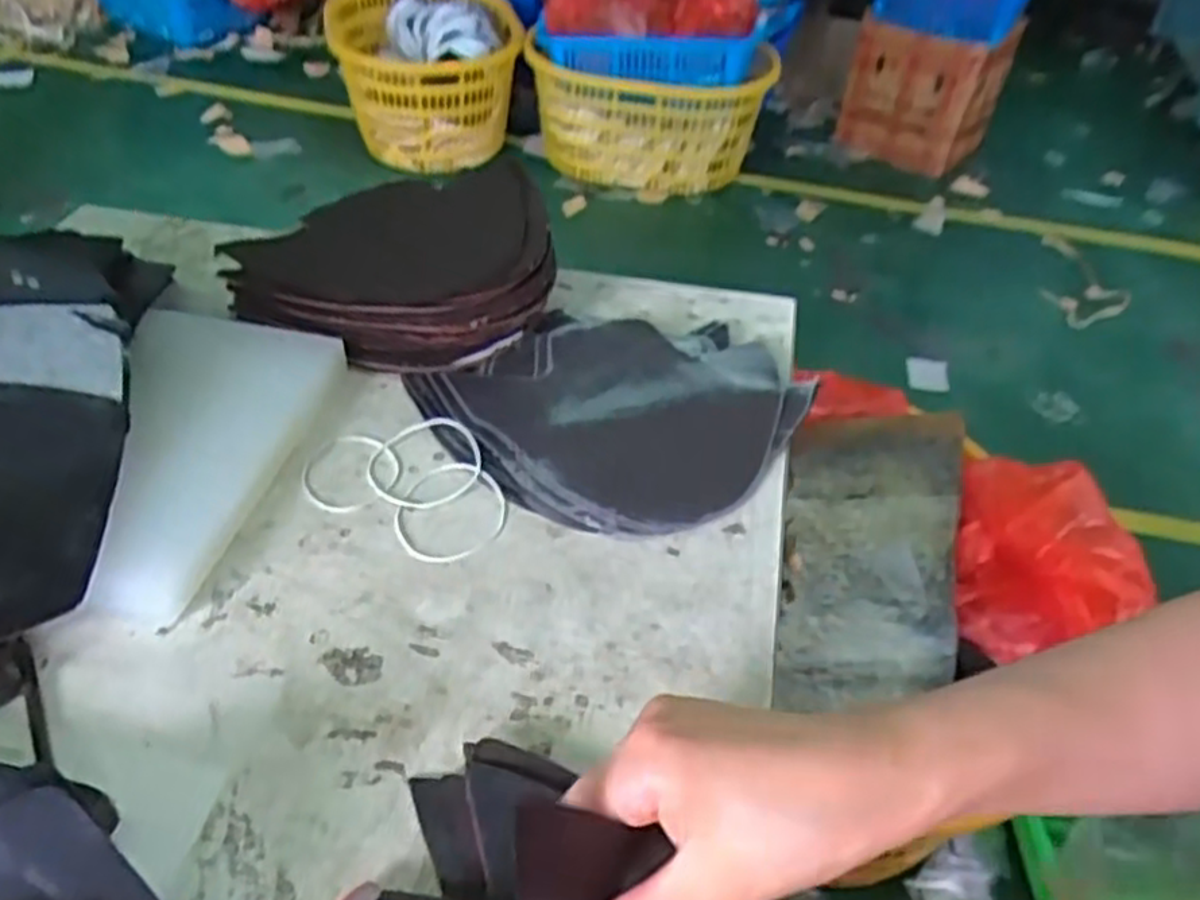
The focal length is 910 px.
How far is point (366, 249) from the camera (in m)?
0.570
